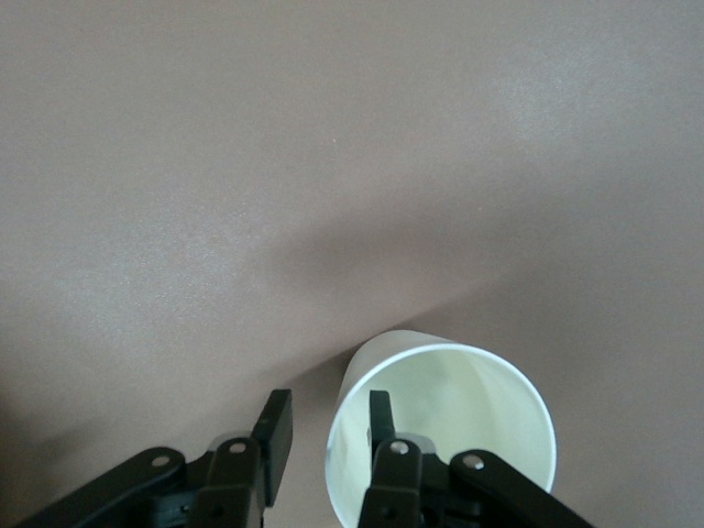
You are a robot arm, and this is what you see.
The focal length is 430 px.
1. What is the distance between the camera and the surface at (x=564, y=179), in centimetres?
22.4 cm
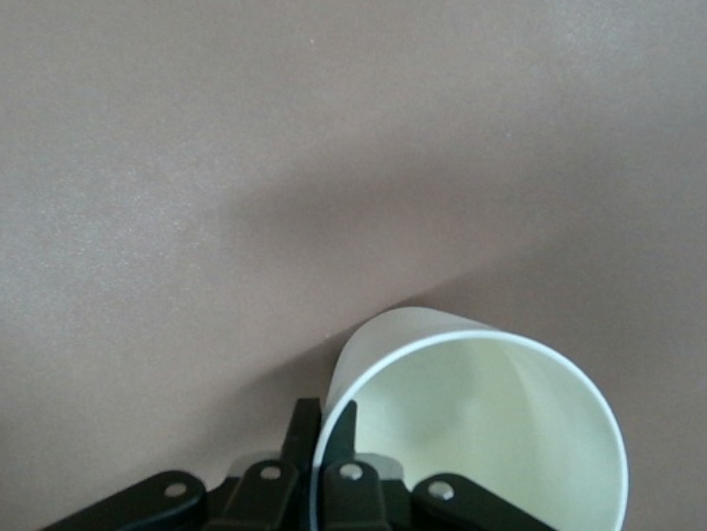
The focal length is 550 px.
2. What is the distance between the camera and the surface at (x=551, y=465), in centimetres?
16.6 cm
